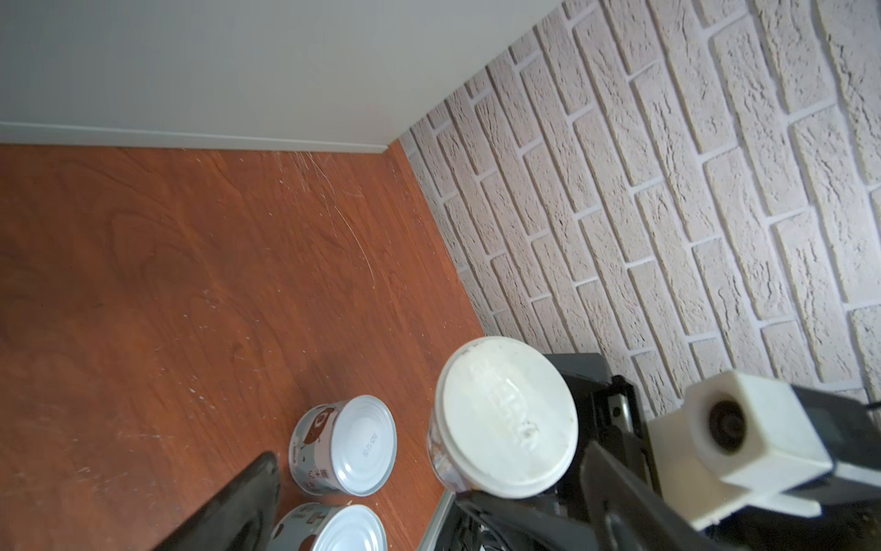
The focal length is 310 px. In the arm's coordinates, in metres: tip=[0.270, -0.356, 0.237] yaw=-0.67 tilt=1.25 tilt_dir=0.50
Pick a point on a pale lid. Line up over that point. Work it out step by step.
Pale lid: pixel (353, 531)
Spot straight below the gripper: (178, 495)
Gap right in the picture: about 0.108 m
Gap up in the picture: about -0.020 m
Picture right, in the arm's axes = (cos(yaw), sin(yaw)) = (cos(-0.67), sin(-0.67)) = (0.784, -0.621)
Picture up, in the arm's axes = (-sin(yaw), cos(yaw)) = (0.621, 0.784)
Move = gap right * picture right + gap up * picture up = 0.108 * (0.784, -0.621) + (-0.020) * (0.621, 0.784) = (0.072, -0.083) m
Goal = tip + move = (0.270, -0.356) + (0.072, -0.083) = (0.342, -0.439) m
Distance to move = sqrt(0.072^2 + (-0.083)^2) = 0.110 m
Lined up already (within 0.02 m)? 0.110 >= 0.02, so no
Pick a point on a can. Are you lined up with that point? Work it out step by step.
Can: pixel (344, 439)
Spot straight below the gripper: (178, 495)
Gap right in the picture: about 0.087 m
Gap up in the picture: about 0.038 m
Picture right, in the arm's axes = (cos(yaw), sin(yaw)) = (cos(-0.67), sin(-0.67)) = (0.784, -0.621)
Picture up, in the arm's axes = (-sin(yaw), cos(yaw)) = (0.621, 0.784)
Move = gap right * picture right + gap up * picture up = 0.087 * (0.784, -0.621) + 0.038 * (0.621, 0.784) = (0.092, -0.024) m
Goal = tip + move = (0.270, -0.356) + (0.092, -0.024) = (0.362, -0.380) m
Distance to move = sqrt(0.092^2 + (-0.024)^2) = 0.095 m
Lined up (within 0.02 m)? 0.095 >= 0.02, so no
